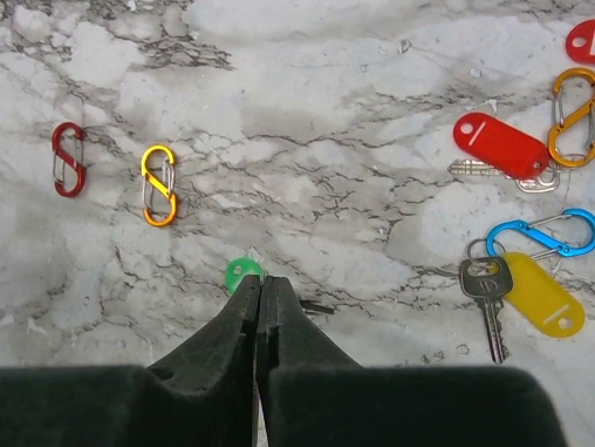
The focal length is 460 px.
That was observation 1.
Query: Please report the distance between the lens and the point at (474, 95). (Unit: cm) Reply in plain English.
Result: Its depth is about 24.6 cm.
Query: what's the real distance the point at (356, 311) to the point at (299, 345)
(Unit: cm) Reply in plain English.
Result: Straight line: 16.3 cm.
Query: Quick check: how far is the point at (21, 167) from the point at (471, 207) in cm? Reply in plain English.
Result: Close to 29.2 cm.
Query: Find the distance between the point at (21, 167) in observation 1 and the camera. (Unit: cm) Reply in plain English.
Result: Depth: 31.2 cm.
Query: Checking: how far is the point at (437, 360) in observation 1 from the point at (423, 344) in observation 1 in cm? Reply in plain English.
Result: I get 1.0 cm.
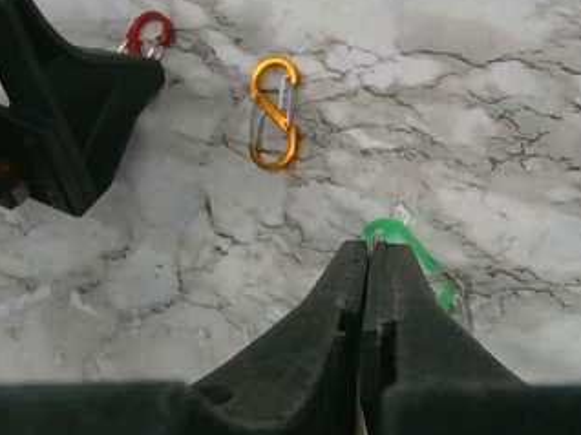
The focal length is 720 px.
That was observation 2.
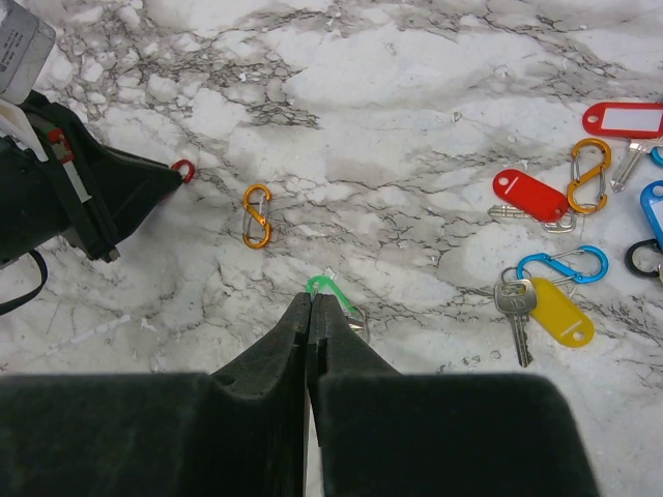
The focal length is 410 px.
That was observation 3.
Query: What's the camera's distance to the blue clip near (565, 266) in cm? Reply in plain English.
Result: Roughly 24.7 cm.
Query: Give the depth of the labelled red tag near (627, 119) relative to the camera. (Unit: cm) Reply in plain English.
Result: Maybe 25.4 cm.
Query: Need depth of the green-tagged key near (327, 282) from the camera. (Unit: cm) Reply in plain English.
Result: Estimated at 29.1 cm.
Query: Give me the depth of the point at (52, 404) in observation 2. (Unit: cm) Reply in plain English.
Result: It's 3.6 cm away.
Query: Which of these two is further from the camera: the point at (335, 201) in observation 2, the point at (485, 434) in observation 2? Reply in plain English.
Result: The point at (335, 201) in observation 2 is the more distant one.
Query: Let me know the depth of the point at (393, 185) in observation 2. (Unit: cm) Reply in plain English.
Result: Maybe 29.4 cm.
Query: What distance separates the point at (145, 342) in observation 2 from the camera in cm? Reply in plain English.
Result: Maybe 33.3 cm.
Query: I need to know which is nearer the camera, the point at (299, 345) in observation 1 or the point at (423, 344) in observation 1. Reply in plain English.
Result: The point at (299, 345) in observation 1 is nearer the lens.
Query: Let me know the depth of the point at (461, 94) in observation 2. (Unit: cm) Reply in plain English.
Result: The depth is 28.7 cm.
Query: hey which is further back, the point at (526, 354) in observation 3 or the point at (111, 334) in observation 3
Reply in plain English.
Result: It's the point at (111, 334) in observation 3.
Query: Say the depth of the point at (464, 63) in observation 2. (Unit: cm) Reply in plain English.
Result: 28.8 cm from the camera.
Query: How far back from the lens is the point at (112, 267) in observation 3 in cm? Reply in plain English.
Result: It's roughly 34.8 cm from the lens.
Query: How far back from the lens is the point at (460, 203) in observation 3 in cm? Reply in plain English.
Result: The depth is 27.8 cm.
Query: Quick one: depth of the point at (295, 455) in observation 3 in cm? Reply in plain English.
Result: Roughly 6.6 cm.
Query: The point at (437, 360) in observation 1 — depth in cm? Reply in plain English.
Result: 23.4 cm, roughly.
